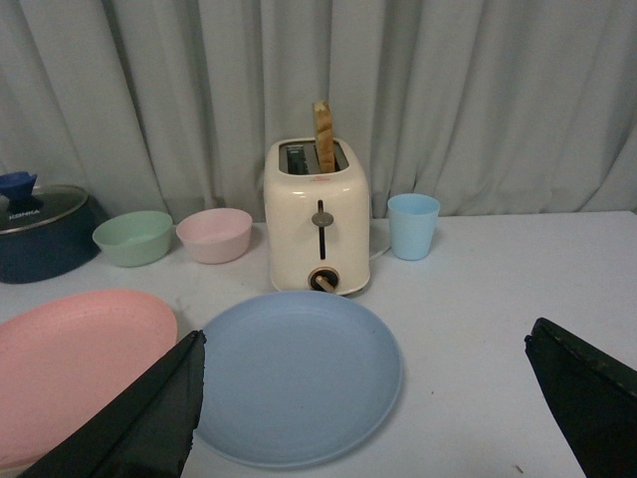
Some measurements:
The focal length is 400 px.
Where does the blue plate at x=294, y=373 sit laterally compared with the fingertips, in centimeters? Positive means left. +3.5
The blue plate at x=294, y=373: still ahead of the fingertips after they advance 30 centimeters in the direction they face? No.
